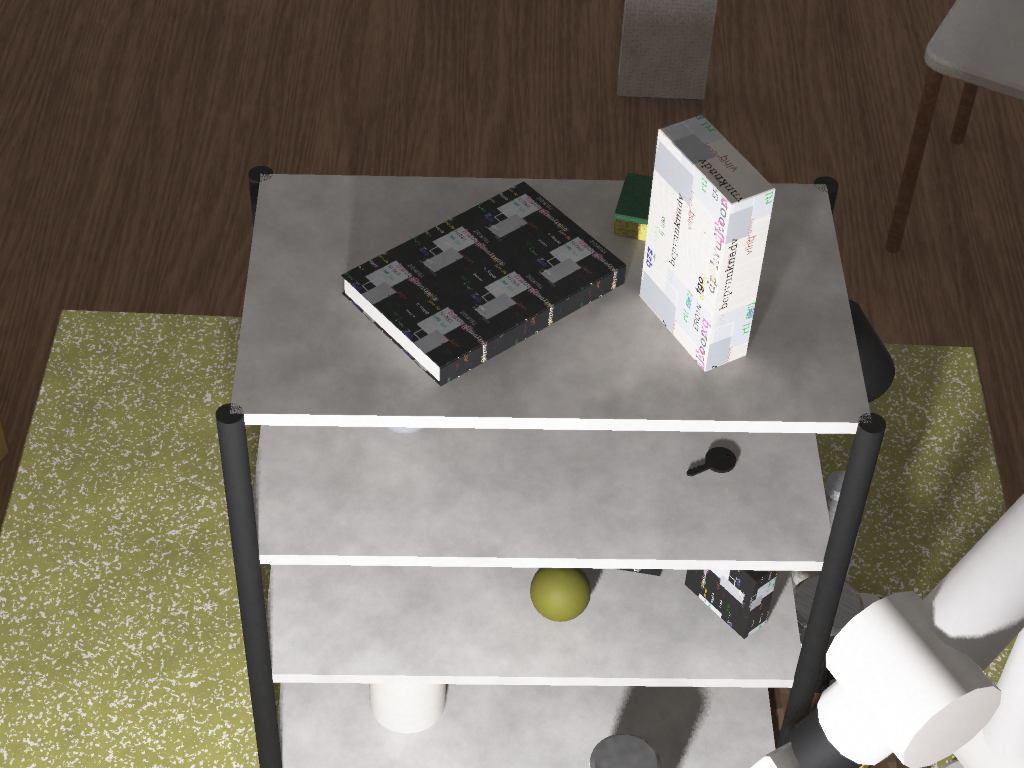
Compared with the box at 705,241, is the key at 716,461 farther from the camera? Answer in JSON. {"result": true}
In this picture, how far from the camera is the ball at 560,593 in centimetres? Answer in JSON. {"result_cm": 169}
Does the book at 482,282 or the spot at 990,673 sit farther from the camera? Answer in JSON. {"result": "spot at 990,673"}
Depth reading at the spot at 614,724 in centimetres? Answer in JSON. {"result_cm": 186}
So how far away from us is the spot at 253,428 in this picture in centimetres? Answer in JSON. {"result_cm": 214}
